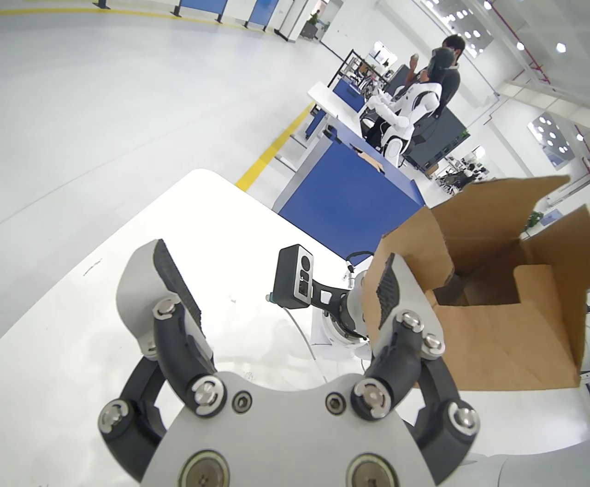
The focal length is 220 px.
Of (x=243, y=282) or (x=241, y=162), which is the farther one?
(x=241, y=162)

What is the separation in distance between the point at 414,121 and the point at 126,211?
89.37 inches

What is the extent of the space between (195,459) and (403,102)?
2534 millimetres

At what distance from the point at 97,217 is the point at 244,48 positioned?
446.5 centimetres

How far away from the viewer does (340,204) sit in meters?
1.135

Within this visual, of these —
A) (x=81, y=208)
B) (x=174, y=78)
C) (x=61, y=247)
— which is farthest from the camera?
(x=174, y=78)

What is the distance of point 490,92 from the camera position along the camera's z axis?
15.629 feet

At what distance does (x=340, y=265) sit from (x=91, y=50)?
2.731 meters

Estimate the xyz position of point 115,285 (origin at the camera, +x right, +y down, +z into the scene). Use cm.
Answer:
(-26.1, 5.4, 32.5)

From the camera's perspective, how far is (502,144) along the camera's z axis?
4857 mm

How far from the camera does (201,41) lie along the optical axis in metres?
3.006

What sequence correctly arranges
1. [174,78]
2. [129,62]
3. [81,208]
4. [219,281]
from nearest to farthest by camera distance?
[219,281] < [81,208] < [129,62] < [174,78]

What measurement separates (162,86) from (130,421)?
2646 millimetres

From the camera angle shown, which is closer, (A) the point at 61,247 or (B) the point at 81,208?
(A) the point at 61,247

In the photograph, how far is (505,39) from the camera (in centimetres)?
410.7

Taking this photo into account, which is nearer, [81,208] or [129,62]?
[81,208]

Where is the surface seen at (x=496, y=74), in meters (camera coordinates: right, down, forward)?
(4.855, -4.059, 4.547)

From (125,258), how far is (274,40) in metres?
6.817

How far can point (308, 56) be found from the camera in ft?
17.415

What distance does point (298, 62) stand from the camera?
4.851m

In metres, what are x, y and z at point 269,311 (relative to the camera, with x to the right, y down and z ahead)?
(-0.035, 0.126, 0.446)

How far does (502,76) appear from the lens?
4524 mm

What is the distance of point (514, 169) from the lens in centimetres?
479.4
